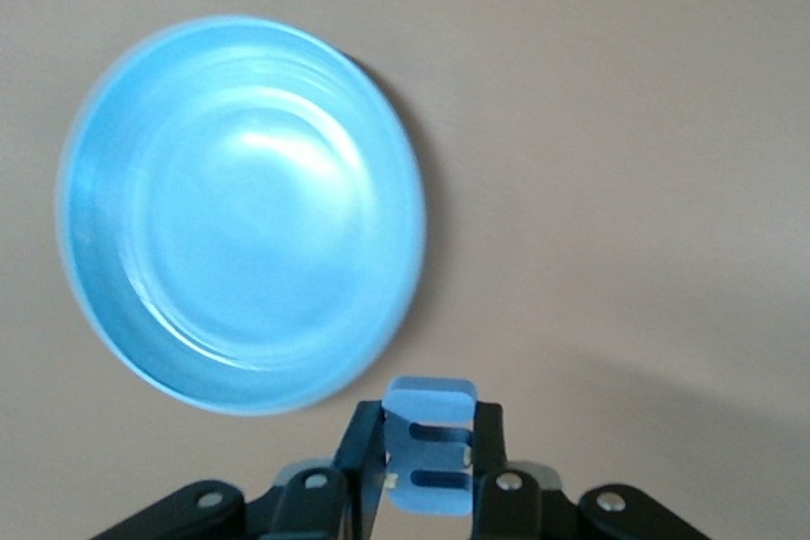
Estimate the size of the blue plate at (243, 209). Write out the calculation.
Real size ≈ 19.7 cm
Opposite edges: (157, 385), (326, 45)
Apparent size = √((326 - 157)² + (385 - 45)²) = 380 px
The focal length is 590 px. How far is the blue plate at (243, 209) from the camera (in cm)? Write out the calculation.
Depth = focal length · real size / apparent size = 590 · 19.7 / 380 = 30.6 cm
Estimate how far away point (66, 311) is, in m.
0.347
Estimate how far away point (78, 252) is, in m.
0.316
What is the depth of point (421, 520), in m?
0.310
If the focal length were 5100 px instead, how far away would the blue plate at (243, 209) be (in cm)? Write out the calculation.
Depth = focal length · real size / apparent size = 5100 · 19.7 / 380 = 264.4 cm
